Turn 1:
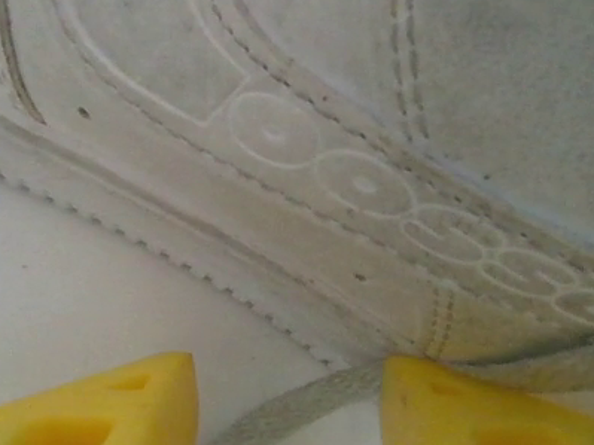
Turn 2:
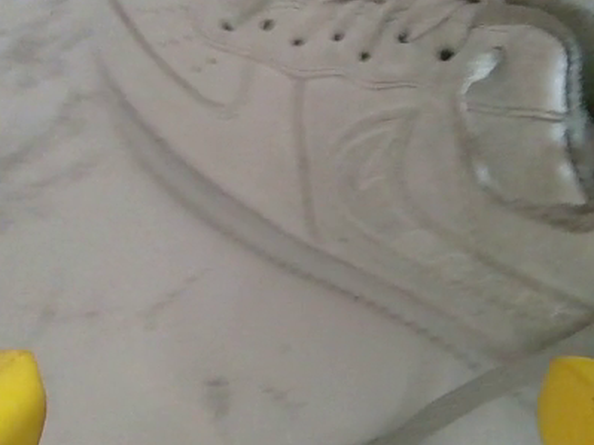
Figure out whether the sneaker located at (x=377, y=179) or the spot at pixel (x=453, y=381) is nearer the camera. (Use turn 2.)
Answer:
The sneaker located at (x=377, y=179).
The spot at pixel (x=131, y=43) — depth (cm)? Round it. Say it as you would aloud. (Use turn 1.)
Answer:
Seven centimetres.
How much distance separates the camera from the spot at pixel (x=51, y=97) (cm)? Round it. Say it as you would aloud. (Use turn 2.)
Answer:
Twenty-five centimetres.
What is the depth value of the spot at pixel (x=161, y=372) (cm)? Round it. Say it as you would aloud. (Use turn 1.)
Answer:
Eight centimetres.
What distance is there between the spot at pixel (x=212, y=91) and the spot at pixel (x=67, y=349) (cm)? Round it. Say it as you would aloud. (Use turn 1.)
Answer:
Seven centimetres.
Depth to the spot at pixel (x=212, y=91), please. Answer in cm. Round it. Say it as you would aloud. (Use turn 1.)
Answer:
Six centimetres.
